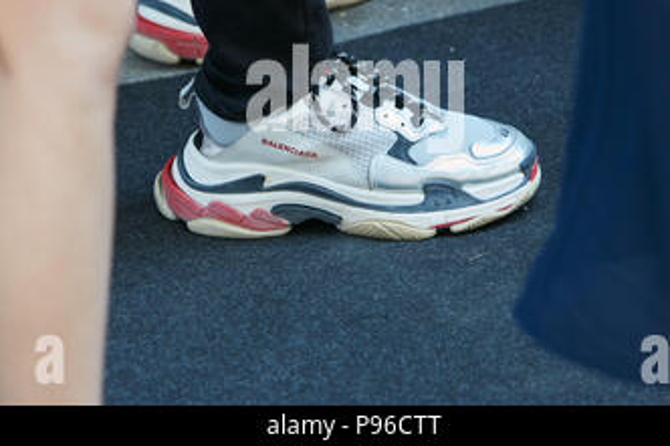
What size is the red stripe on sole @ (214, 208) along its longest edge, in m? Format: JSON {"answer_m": 0.10}
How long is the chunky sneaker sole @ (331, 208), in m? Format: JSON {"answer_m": 0.28}
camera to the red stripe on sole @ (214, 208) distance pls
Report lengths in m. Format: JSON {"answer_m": 1.57}
